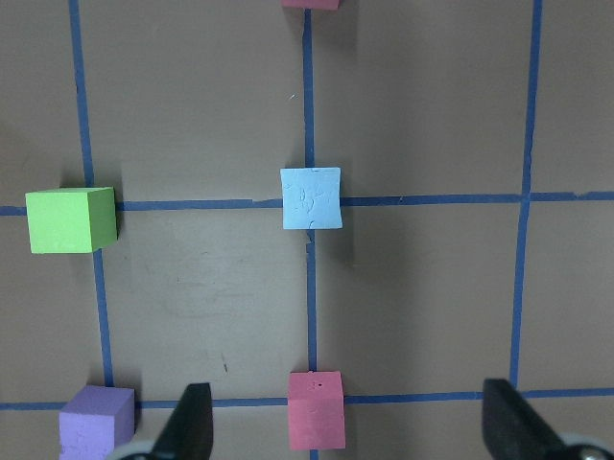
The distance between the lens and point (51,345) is 53.4 centimetres.
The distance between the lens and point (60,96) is 46.9 centimetres.
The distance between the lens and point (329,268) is 51.7 centimetres.
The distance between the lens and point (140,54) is 46.0 centimetres.
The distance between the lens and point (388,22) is 45.6 centimetres.
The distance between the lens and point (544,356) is 54.9 centimetres.
